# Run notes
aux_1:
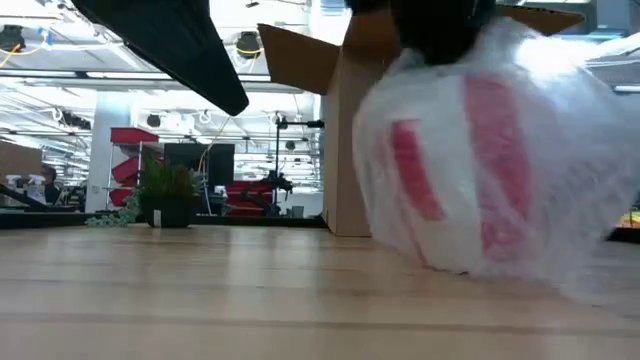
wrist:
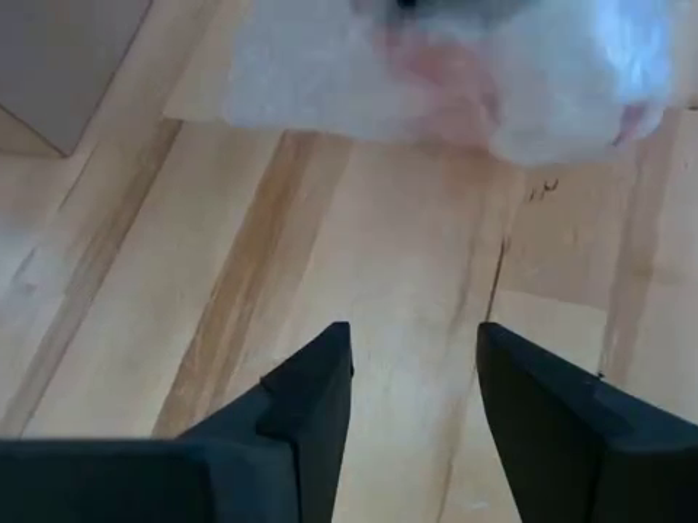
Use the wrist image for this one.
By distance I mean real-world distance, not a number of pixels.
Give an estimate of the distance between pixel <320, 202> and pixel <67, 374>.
15.6 centimetres
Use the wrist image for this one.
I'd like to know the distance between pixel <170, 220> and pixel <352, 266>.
11.1 centimetres
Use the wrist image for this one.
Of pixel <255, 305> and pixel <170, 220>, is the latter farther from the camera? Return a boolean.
True
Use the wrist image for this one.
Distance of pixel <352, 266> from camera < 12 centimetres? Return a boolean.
False
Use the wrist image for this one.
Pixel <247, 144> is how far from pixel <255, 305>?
9.7 centimetres
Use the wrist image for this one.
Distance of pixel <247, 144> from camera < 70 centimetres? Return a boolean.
True
